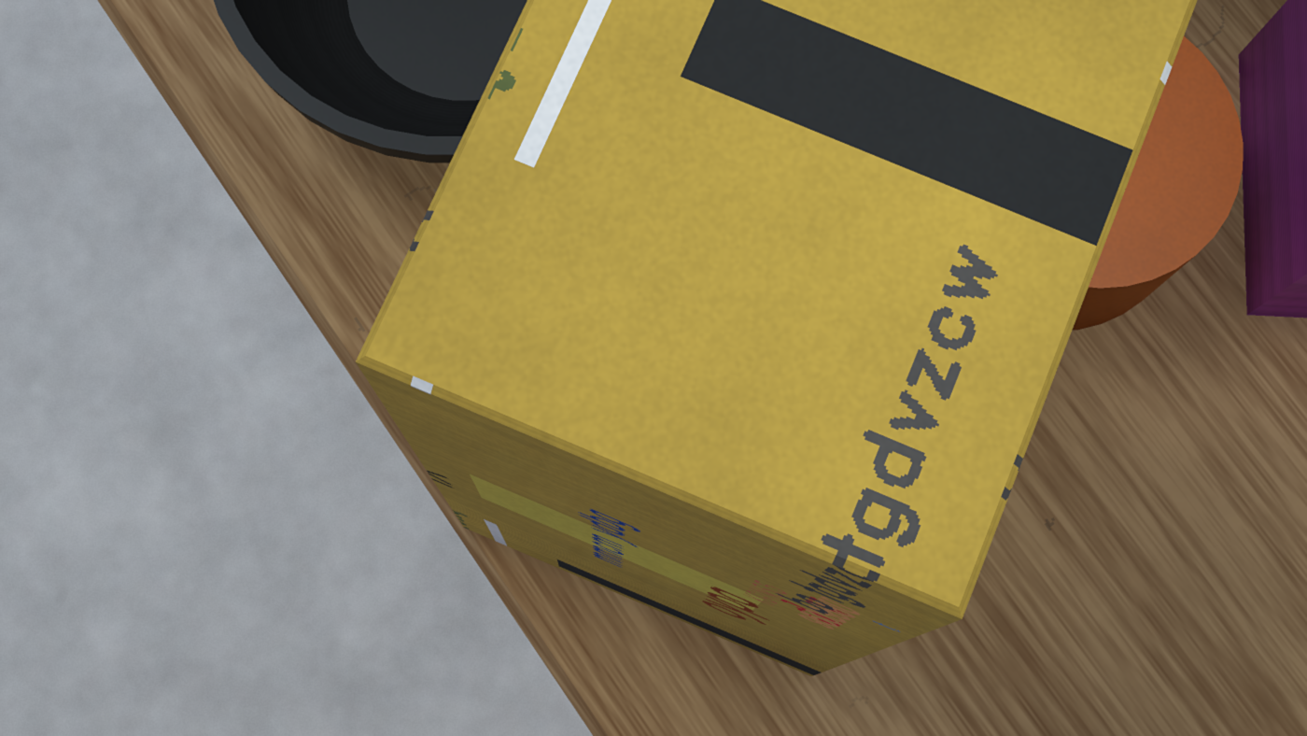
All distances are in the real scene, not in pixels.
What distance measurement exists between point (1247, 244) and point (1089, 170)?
14.3cm

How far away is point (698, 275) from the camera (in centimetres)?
16.7

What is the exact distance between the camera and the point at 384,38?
0.30 metres

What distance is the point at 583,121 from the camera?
0.558ft

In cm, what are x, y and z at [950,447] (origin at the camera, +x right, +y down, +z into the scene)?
(2.8, 0.8, 16.4)

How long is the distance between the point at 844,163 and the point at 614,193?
0.075 ft

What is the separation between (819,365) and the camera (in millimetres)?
165

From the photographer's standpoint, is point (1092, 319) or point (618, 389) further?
point (1092, 319)

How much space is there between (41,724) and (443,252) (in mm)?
956

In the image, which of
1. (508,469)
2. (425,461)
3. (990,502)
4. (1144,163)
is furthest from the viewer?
(1144,163)

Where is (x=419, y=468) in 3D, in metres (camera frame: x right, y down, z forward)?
(-0.039, 0.017, 0.290)

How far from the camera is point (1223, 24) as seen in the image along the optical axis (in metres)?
0.31

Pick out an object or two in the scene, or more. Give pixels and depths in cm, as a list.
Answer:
- box (766,294): 16.7 cm

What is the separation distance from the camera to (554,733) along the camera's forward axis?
103.6cm

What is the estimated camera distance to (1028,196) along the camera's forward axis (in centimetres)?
17.0

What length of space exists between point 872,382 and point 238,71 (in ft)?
0.58

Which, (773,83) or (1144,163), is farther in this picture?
(1144,163)

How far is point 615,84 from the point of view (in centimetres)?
17.1
